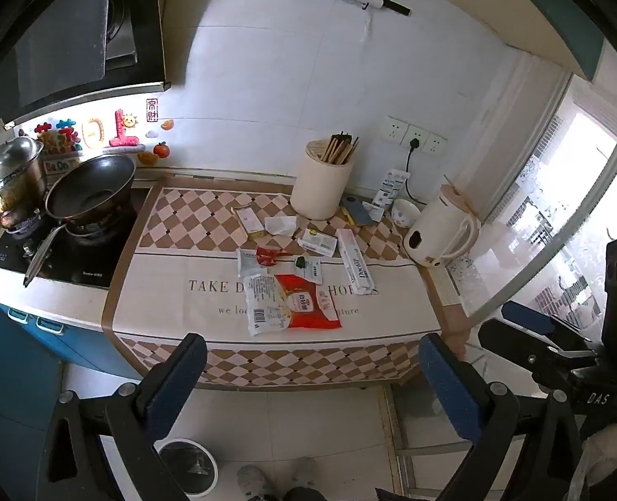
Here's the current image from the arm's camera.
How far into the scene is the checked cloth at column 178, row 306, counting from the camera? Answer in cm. 50.3cm
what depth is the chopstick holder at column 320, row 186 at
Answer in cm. 72.4cm
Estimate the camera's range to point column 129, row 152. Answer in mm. 678mm
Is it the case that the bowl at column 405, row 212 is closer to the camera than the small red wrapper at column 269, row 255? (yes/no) no
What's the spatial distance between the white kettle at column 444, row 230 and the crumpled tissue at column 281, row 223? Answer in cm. 48.7cm
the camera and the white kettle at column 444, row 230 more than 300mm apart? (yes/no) yes
